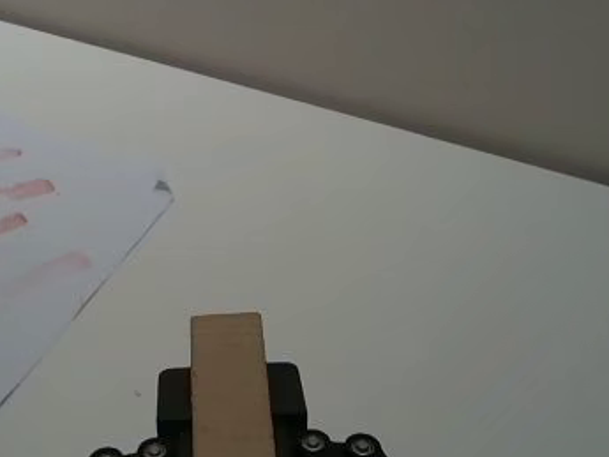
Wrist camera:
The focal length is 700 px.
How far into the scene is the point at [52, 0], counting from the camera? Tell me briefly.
43.9 cm, roughly.
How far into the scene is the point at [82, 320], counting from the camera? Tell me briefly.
28.5 cm, roughly.
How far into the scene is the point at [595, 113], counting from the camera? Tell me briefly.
36.4 cm, roughly.
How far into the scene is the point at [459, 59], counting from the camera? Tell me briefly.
37.1 cm, roughly.
